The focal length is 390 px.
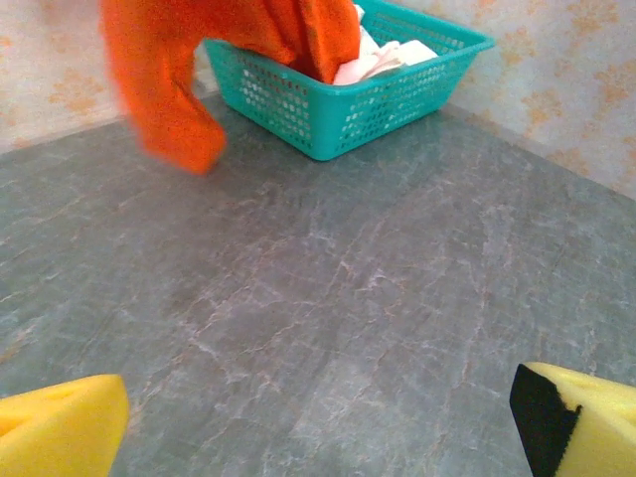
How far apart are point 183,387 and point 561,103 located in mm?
601

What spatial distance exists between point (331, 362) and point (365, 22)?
0.585m

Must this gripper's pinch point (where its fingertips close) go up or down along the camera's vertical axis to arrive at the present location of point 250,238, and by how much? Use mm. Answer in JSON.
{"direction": "up", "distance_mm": 36}

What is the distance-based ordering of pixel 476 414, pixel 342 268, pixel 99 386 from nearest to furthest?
pixel 99 386 < pixel 476 414 < pixel 342 268

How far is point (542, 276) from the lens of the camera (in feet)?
1.176

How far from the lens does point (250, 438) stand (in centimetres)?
23.2

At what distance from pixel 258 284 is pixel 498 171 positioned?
34.6cm

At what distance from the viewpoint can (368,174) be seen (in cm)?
45.0

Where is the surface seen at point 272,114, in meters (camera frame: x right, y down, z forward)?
(-0.047, -0.146, 0.457)

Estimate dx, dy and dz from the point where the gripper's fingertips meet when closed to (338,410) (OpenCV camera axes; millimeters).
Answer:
(15, 75, 155)

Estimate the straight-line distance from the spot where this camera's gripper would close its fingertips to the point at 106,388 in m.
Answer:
0.048

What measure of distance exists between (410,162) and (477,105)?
0.812 ft

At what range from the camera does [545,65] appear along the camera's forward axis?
1.778 ft

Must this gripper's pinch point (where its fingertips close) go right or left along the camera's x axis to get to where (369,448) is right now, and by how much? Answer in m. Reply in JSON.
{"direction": "right", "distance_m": 0.033}

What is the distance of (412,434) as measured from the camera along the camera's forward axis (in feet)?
0.797

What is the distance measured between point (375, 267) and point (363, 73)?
8.40 inches

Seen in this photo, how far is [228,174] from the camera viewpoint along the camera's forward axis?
1.382 feet

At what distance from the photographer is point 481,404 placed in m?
0.262

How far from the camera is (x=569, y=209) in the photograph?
1.458 ft

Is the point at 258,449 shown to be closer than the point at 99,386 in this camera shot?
No

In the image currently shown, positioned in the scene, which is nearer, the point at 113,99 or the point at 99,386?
the point at 99,386

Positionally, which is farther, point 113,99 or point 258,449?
point 113,99

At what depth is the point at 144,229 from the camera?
1.143ft

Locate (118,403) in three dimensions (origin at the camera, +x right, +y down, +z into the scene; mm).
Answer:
(-46, 39, 91)

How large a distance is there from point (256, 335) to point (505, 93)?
0.546 m

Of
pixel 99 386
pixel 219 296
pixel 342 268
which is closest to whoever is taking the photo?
pixel 99 386

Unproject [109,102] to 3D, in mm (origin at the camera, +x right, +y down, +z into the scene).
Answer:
(-249, -167, 475)
